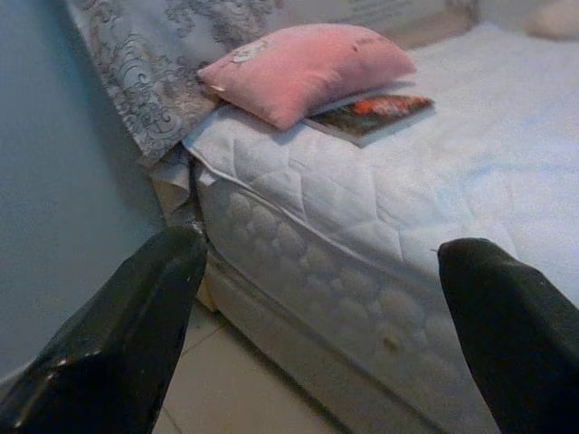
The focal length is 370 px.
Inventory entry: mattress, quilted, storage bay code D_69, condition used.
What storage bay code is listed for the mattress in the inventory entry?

Storage bay code D_69

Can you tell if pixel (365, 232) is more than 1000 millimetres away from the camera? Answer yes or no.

No.

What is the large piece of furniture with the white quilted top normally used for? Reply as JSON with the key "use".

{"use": "sleeping or resting on"}

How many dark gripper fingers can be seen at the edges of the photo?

Two gripper fingers

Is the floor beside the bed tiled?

Yes, the floor beside the bed is tiled.

